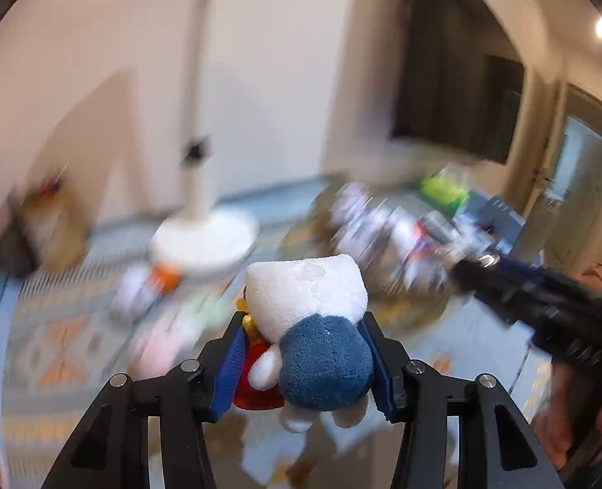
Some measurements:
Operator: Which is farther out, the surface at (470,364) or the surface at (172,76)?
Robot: surface at (172,76)
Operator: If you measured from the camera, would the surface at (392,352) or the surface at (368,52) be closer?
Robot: surface at (392,352)
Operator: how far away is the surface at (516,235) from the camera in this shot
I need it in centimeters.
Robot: 47.6
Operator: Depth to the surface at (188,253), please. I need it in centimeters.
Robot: 30.8
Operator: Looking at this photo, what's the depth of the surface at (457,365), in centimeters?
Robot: 22.9
